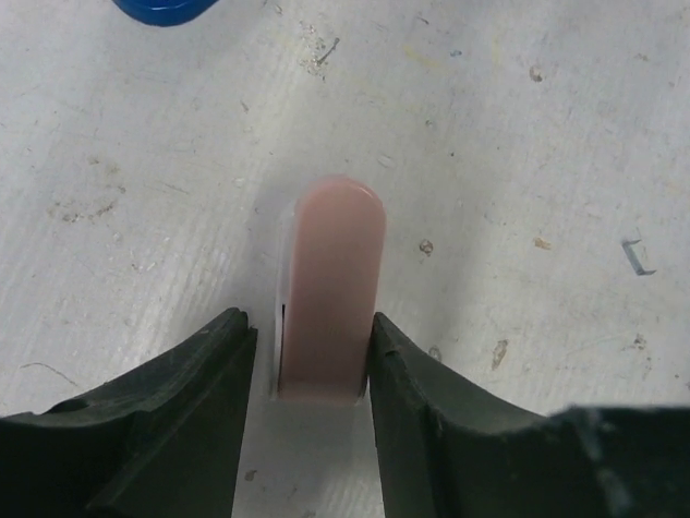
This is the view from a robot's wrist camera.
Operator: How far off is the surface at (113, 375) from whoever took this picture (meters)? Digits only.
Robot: 0.143
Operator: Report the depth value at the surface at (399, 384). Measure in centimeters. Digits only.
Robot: 8.9
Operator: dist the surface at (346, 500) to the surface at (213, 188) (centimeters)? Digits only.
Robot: 11.1
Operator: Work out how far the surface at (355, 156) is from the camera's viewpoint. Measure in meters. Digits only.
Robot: 0.162
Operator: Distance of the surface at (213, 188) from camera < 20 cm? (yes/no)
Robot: Yes.
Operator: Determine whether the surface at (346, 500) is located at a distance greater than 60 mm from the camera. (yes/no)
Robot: Yes.
